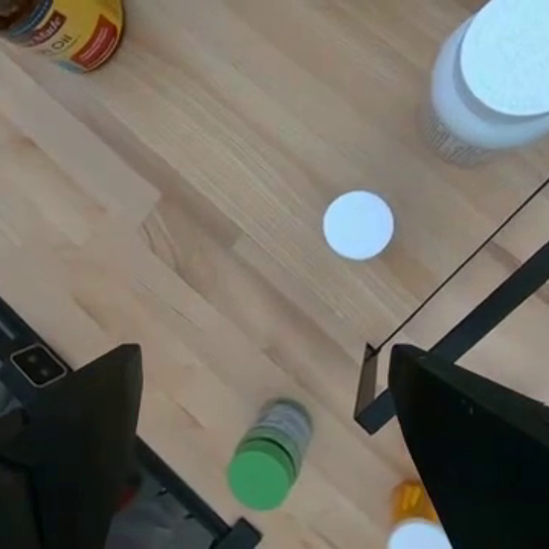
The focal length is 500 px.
**Question:** In the picture, if the green cap located at (x=261, y=467) slid a little to the left, would the sideways gap between the green cap located at (x=261, y=467) and the large white cap located at (x=359, y=220) widen?
**Answer:** yes

**Question:** Would light from a torch held at the green cap located at (x=261, y=467) have to travel left or right across the picture to reach the large white cap located at (x=359, y=220)?
**Answer:** right

**Question:** Which of the green cap located at (x=261, y=467) or the large white cap located at (x=359, y=220) has the larger y coordinate if y increases downward in the image?
**Answer:** the green cap

